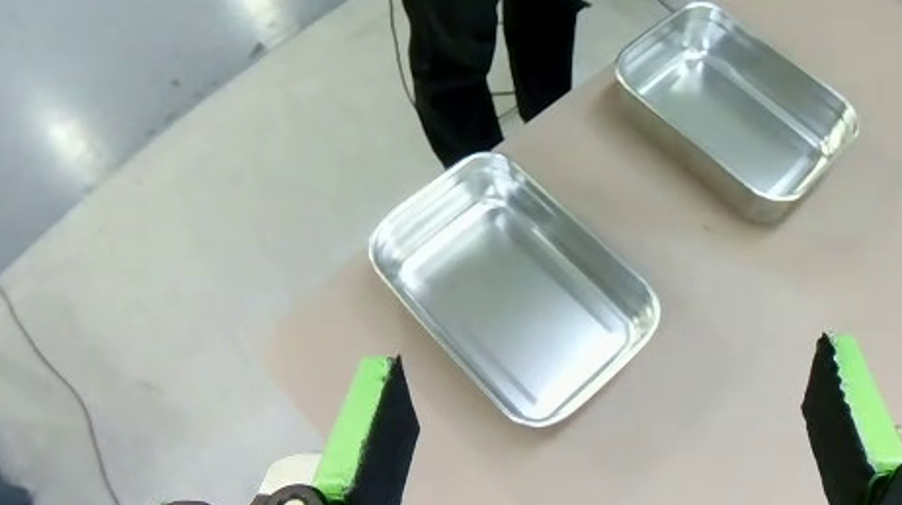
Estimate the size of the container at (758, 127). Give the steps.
Actual size ≈ 18.8 cm
Edge pixels: (646, 32), (819, 178)
Size in pixels = √((819 − 646)² + (178 − 32)²) = 226 px
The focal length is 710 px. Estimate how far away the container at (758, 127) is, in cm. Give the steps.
Depth = focal length × actual size / size in pixels = 710 × 18.8 / 226 = 59.1 cm
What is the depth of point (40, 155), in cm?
162.6
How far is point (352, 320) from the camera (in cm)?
50.3
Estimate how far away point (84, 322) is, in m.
1.396
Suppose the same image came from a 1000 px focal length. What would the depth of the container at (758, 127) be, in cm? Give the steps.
Depth = focal length × actual size / size in pixels = 1000 × 18.8 / 226 = 83.2 cm
